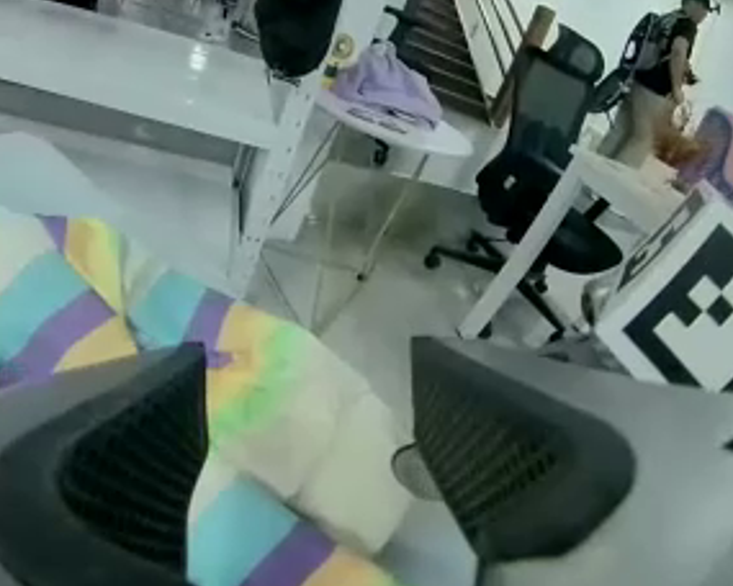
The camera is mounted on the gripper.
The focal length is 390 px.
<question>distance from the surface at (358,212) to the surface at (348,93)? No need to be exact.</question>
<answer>810 mm</answer>
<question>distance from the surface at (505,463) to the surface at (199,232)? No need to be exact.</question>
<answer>1083 mm</answer>
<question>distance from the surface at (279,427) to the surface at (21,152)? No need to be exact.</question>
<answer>348 mm</answer>
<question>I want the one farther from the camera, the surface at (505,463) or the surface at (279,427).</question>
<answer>the surface at (279,427)</answer>
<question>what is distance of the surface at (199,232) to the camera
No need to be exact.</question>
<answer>1021 mm</answer>
